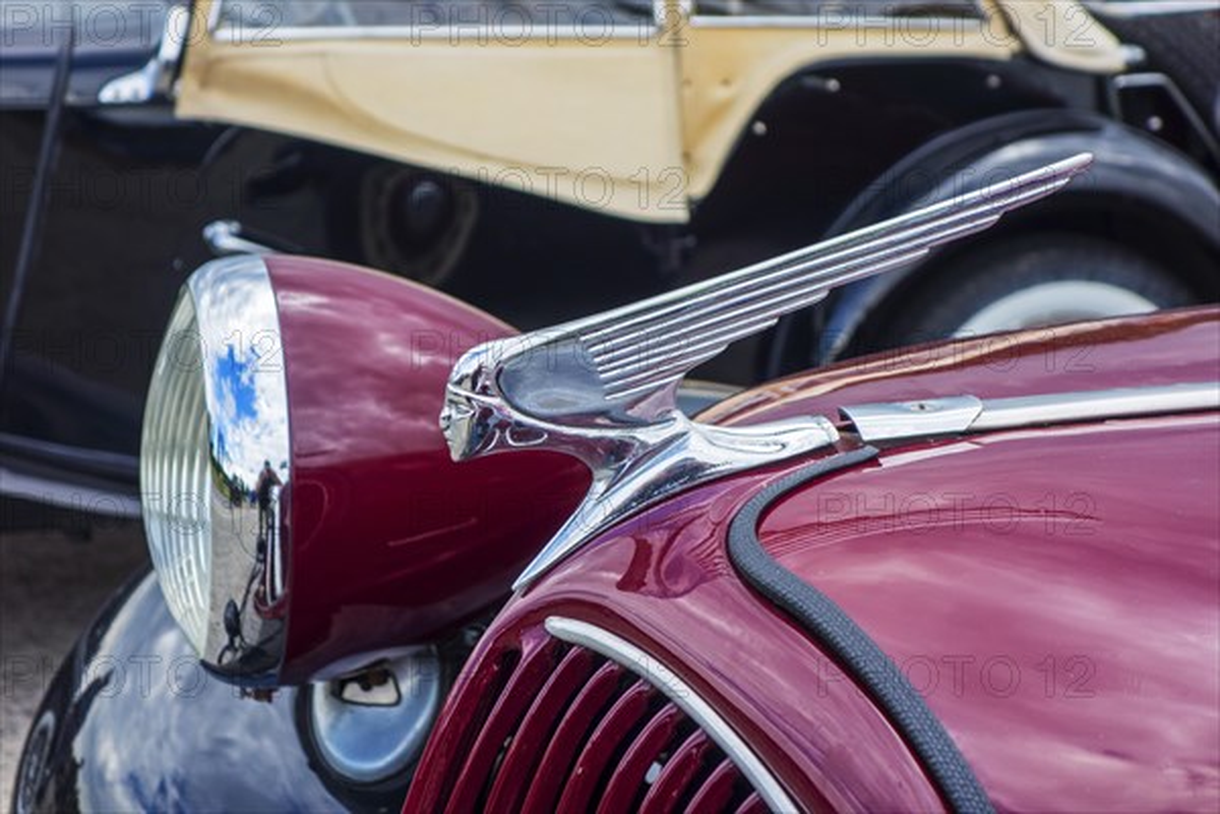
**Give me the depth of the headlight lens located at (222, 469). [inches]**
55.1 inches

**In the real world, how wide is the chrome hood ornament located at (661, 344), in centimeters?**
9.4 centimeters

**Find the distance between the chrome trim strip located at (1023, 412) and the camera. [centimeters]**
132.0 centimeters

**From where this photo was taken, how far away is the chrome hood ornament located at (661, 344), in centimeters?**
131.6 centimeters

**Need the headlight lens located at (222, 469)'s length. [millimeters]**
221 millimeters

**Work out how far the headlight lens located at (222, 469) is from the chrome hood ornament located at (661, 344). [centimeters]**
25.1 centimeters

